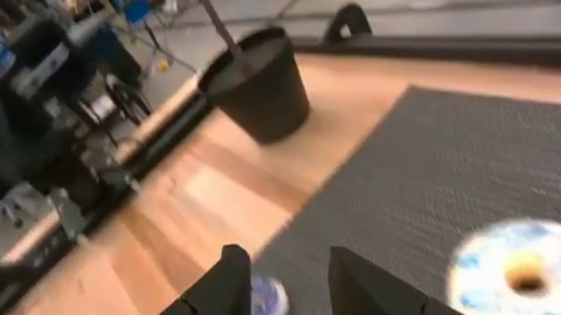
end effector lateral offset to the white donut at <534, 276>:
Right 14 cm.
